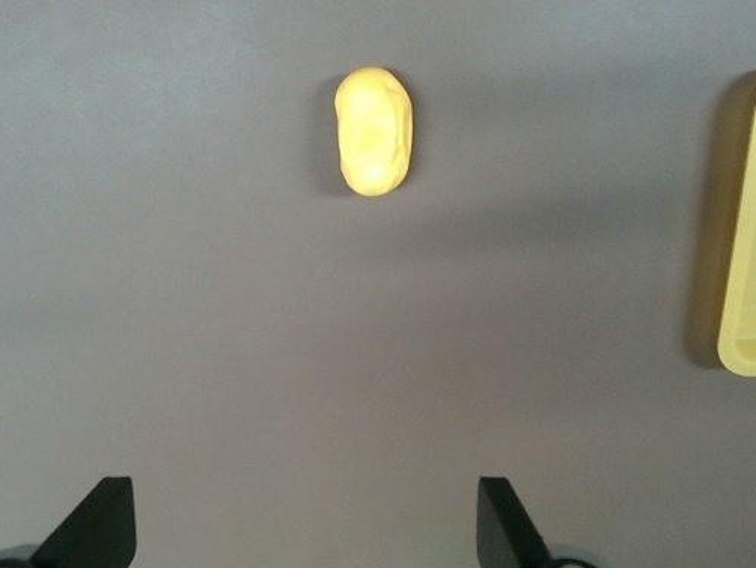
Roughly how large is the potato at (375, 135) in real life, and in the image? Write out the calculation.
True span ≈ 8.9 cm
Opposite edges: (370, 68), (381, 194)
Apparent span = √((381 - 370)² + (194 - 68)²) = 126 px
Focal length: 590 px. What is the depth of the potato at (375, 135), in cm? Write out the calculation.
Depth = focal length · true span / apparent span = 590 · 8.9 / 126 = 41.7 cm
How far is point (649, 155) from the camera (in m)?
0.466
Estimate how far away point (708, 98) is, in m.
0.450
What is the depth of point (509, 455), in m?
0.568
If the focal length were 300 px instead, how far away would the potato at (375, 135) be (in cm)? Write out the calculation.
Depth = focal length · true span / apparent span = 300 · 8.9 / 126 = 21.2 cm
